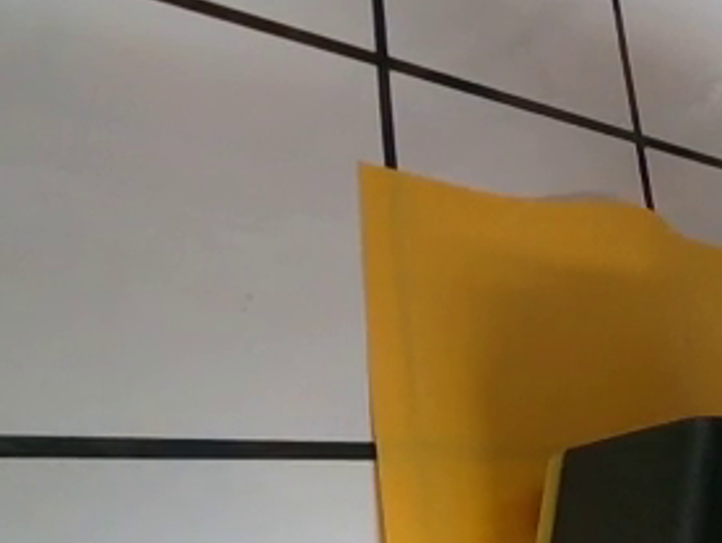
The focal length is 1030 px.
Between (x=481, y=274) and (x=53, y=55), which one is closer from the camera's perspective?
(x=53, y=55)

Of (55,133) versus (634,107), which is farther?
(634,107)

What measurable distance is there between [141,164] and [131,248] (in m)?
0.018

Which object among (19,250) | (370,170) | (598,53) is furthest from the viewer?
(598,53)

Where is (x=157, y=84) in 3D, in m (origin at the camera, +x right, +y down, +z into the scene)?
(-0.043, -0.040, 0.225)

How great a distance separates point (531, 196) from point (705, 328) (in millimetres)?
76

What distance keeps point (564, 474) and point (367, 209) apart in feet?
0.255

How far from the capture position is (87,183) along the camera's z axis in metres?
0.209

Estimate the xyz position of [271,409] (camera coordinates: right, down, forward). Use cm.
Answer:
(-1.8, 2.8, 21.7)

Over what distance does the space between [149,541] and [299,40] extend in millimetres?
122

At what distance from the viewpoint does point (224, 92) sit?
0.234 m

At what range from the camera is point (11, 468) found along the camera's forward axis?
0.607ft

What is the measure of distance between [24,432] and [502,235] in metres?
0.132

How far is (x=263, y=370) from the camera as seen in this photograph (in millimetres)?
218

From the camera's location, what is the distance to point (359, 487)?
223 millimetres

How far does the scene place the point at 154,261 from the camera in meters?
0.212

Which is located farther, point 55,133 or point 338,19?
point 338,19

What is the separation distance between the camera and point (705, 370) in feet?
0.993

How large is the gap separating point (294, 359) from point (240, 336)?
0.52 inches

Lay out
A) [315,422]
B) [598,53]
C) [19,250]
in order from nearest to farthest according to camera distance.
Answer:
1. [19,250]
2. [315,422]
3. [598,53]

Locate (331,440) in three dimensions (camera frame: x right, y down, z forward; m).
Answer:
(-0.006, 0.036, 0.222)

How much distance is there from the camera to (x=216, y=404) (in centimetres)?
21.0

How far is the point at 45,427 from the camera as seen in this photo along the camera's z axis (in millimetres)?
191
